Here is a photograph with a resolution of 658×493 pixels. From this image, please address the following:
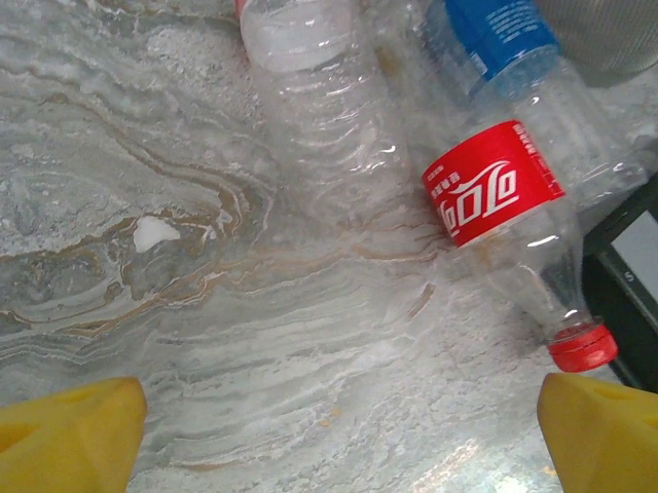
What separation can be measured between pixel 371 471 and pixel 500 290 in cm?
11.8

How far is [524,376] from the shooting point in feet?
0.753

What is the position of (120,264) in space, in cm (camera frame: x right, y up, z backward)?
(-10.3, -0.8, -19.4)

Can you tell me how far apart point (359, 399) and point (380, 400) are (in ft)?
0.038

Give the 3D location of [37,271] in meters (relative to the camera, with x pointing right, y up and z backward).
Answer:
(-0.137, -0.011, -0.184)

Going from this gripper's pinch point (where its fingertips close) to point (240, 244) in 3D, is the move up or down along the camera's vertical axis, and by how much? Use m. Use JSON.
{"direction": "up", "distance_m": 0.036}

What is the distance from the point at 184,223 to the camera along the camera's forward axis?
20.8cm

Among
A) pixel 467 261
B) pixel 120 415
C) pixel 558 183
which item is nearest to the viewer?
pixel 120 415

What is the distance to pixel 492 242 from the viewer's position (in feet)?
0.659

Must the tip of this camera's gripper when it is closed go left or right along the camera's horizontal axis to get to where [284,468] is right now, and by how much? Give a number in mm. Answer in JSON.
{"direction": "left", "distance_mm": 24}

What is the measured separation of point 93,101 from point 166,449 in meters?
0.182

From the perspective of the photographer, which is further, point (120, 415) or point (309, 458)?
point (309, 458)

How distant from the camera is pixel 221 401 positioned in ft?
0.613

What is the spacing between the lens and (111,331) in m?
0.184

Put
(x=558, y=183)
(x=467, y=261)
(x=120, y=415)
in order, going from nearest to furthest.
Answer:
1. (x=120, y=415)
2. (x=558, y=183)
3. (x=467, y=261)

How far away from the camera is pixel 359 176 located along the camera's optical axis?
9.57 inches

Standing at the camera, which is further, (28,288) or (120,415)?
(28,288)

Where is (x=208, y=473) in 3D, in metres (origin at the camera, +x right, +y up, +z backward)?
(-0.056, -0.100, -0.176)

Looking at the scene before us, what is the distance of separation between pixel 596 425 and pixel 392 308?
0.150 m

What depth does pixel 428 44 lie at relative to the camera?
0.264m

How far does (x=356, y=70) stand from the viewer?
0.216m

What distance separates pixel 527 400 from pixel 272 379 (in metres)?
0.144

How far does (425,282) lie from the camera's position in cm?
23.2

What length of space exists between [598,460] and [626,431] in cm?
1.1

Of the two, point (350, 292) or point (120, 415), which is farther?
point (350, 292)

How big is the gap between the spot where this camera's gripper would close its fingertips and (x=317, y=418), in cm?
11.3

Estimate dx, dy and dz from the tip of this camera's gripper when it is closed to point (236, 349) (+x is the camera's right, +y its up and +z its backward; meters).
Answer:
(-0.048, -0.015, -0.103)
